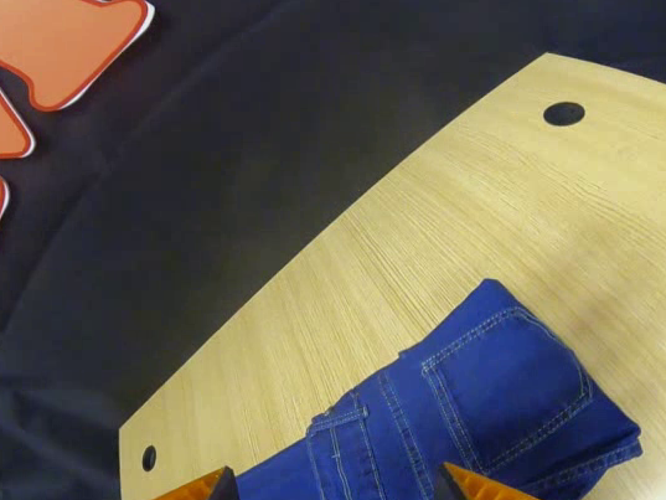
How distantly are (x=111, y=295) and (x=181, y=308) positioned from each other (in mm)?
113

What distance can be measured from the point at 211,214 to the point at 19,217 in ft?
0.81

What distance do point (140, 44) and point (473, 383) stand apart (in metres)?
0.44

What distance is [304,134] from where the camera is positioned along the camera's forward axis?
45.8 cm

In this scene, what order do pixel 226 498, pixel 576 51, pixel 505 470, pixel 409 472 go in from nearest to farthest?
pixel 226 498
pixel 505 470
pixel 409 472
pixel 576 51

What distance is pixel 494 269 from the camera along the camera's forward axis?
343 millimetres

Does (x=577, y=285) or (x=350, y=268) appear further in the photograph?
(x=350, y=268)

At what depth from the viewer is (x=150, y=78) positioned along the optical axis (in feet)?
1.10

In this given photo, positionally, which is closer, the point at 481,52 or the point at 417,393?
the point at 417,393

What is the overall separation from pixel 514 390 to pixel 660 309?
0.14 m

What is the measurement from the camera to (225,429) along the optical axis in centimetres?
47.0

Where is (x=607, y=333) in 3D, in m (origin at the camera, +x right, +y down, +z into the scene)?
(0.206, 0.061, 0.239)

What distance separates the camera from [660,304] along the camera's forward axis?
0.22 metres

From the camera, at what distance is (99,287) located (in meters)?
0.48

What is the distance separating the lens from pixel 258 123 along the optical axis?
0.43 meters

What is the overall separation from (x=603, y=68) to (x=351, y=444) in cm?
56.9

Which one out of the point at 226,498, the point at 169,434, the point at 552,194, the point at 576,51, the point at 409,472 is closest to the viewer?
the point at 226,498

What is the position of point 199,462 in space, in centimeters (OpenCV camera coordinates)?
(-19.4, 33.8, 46.7)

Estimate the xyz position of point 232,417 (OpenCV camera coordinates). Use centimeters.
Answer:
(-13.5, 25.0, 47.2)

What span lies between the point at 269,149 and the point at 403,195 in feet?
0.57

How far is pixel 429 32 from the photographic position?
41.0cm

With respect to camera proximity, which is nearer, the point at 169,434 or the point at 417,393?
the point at 417,393

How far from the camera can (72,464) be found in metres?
0.59
